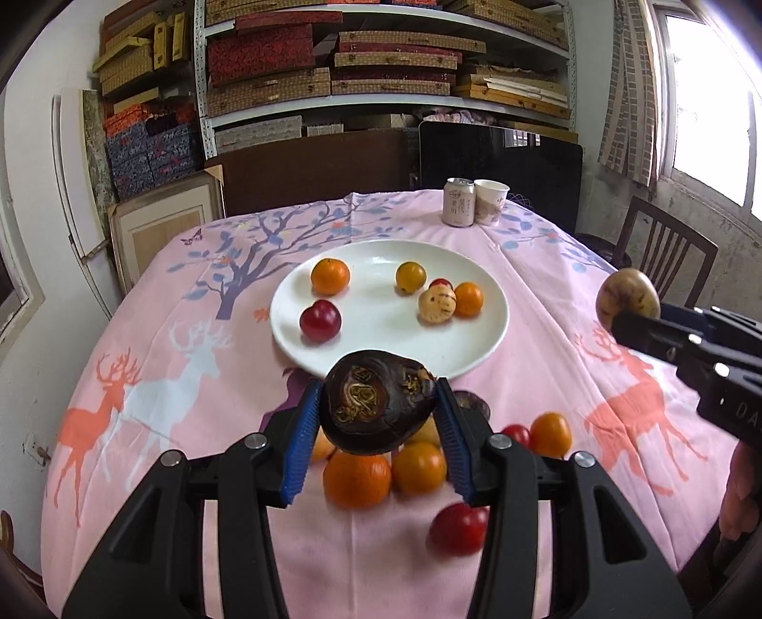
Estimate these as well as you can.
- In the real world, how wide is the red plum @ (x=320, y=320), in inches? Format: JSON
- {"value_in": 1.7}
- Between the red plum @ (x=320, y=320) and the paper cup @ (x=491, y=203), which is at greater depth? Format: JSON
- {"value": "paper cup"}
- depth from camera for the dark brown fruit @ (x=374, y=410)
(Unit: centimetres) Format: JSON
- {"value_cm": 10.1}
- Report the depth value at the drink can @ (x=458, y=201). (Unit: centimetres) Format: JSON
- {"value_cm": 51.5}
